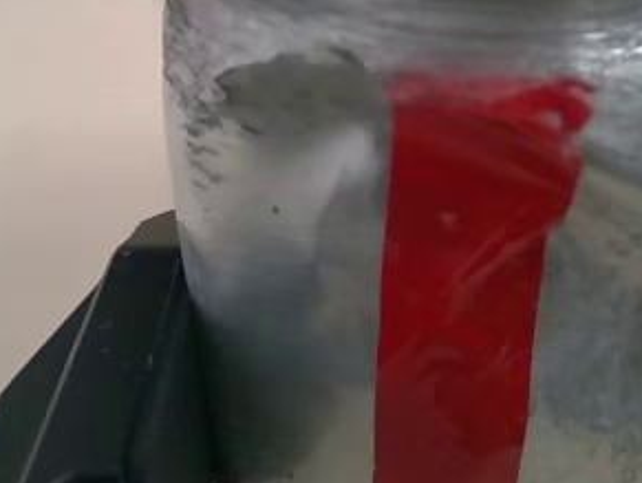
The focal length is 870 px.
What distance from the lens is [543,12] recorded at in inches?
2.03

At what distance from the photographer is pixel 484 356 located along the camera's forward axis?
0.199 feet

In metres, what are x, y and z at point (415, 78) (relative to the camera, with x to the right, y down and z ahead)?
(0.006, -0.010, 0.054)

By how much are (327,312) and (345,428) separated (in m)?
0.011

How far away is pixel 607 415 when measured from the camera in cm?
6.5

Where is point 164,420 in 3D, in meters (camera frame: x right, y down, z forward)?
(-0.011, 0.013, 0.064)

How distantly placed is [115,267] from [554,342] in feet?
0.120

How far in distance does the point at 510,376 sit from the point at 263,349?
0.019m

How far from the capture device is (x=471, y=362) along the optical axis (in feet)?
0.200

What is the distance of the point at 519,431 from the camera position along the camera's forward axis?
0.212 ft

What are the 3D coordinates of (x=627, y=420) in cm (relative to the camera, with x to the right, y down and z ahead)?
(2.3, 1.4, 6.6)

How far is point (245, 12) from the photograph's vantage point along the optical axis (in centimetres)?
5.7

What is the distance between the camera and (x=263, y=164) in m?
0.059

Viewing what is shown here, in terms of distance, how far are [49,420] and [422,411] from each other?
0.026 metres

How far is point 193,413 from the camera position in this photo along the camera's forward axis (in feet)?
0.239

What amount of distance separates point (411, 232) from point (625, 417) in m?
0.023

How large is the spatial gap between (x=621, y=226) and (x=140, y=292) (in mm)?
38

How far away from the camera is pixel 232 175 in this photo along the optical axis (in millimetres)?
61
